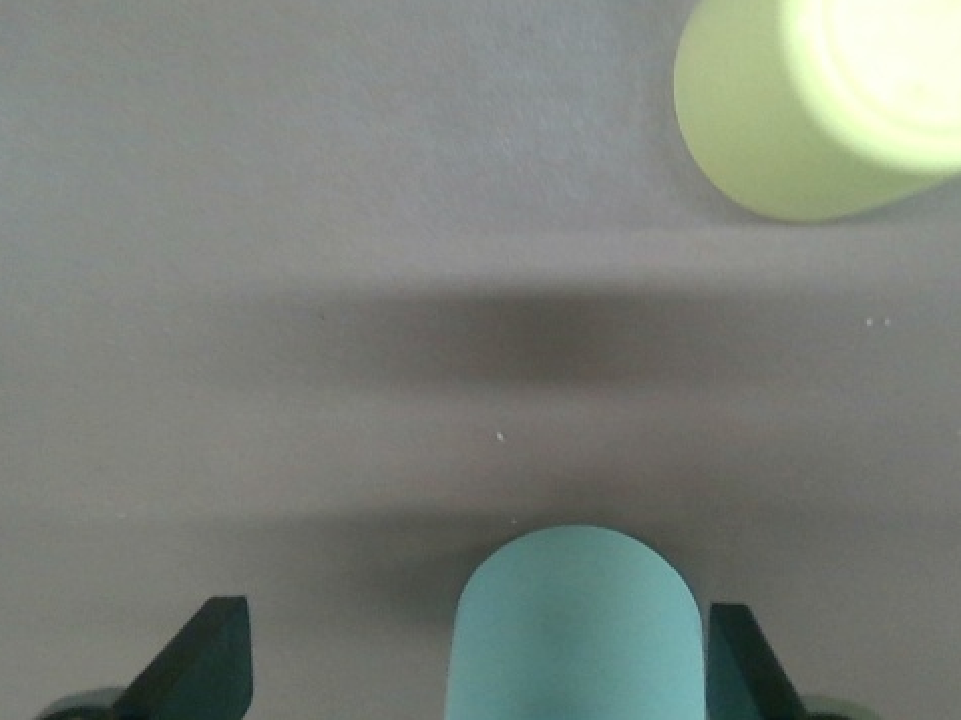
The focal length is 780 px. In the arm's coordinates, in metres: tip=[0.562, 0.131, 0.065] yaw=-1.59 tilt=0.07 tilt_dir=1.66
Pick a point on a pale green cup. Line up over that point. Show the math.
Pale green cup: pixel (573, 668)
Where the gripper would land: (515, 508)
Error right in the image ≈ 0.018 m
Error up in the image ≈ -0.017 m
Image right, in the arm's axes = (cos(yaw), sin(yaw)) = (cos(-1.59), sin(-1.59)) = (-0.019, -1.000)
Image up, in the arm's axes = (-sin(yaw), cos(yaw)) = (1.000, -0.019)
Move = error right · image right + error up · image up = 0.018 · (-0.019, -1.000) + (-0.017) · (1.000, -0.019) = (-0.017, -0.018) m
New position = tip + move = (0.562, 0.131) + (-0.017, -0.018) = (0.545, 0.113) m
Length of the move = √((-0.017)² + (-0.018)²) = 0.025 m
Lined up to begin with (within 0.02 m)? 0.025 ≥ 0.02, so no
